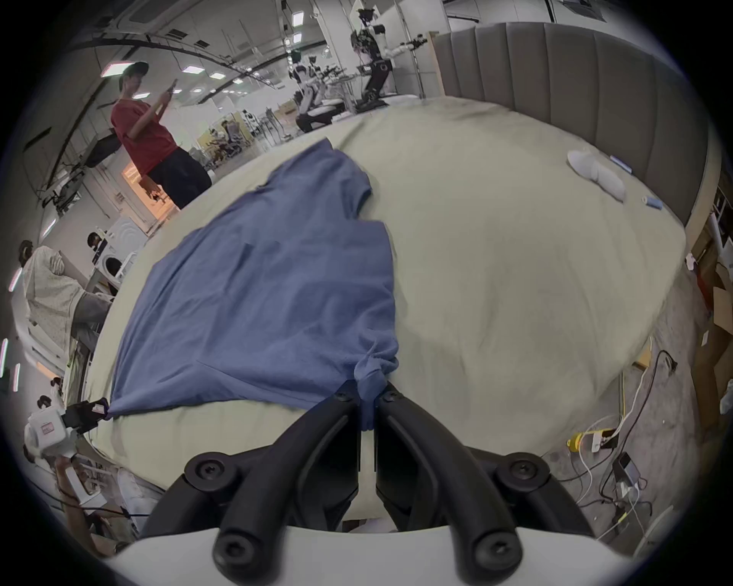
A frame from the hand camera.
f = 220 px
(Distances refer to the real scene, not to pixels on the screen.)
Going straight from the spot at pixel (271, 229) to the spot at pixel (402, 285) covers 0.213 metres.
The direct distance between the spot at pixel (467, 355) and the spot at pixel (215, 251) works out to 0.395 metres.
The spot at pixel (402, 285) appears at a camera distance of 0.179 metres.
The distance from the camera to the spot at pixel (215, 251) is 0.315 metres.
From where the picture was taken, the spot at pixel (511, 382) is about 0.111 metres away.
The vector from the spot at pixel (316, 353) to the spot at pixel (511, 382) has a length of 0.132 metres.
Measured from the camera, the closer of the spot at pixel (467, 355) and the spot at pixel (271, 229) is the spot at pixel (467, 355).
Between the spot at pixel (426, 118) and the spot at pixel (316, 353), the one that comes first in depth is the spot at pixel (316, 353).
